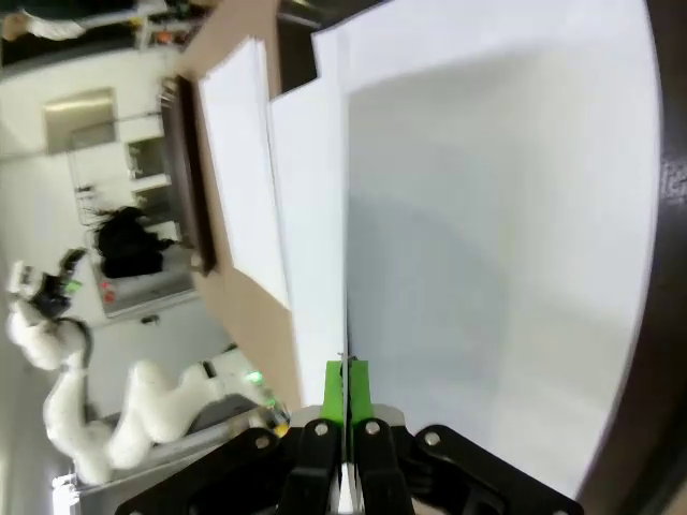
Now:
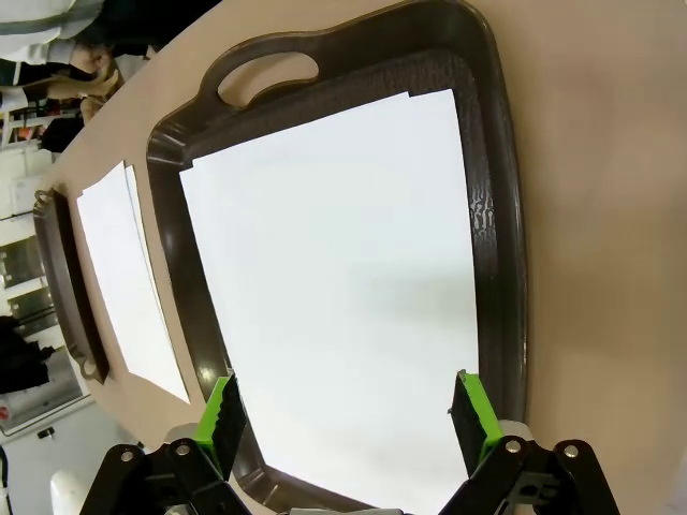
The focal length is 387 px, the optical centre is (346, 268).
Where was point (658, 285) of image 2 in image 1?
out of view
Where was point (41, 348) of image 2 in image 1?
[160, 238]
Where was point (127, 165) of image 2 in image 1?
[257, 41]
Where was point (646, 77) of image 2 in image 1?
out of view
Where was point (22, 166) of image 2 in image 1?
[162, 69]
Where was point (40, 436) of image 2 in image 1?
[143, 321]
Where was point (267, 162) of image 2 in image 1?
[426, 20]
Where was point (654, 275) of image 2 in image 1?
out of view
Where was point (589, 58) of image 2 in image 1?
out of view
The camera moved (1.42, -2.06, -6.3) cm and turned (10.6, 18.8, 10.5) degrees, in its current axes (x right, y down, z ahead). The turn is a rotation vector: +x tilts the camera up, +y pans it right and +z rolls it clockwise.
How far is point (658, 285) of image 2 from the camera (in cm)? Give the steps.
Same point in image 1: out of view, so can't triangulate
Depth by eye ≈ 13.4 cm
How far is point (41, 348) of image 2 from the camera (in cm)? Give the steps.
Same point in image 1: (160, 238)
Lens distortion: too large to triangulate
Depth by eye ≈ 320.3 cm
